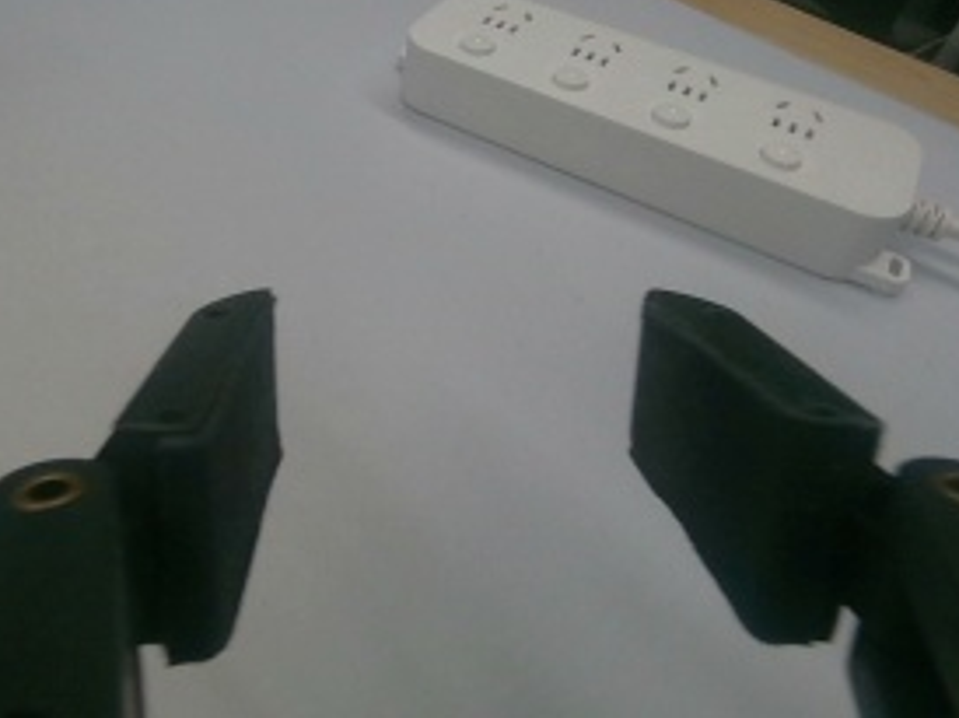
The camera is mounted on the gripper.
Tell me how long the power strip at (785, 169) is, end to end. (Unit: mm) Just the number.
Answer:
192
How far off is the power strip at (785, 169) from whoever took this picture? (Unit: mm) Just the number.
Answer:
272
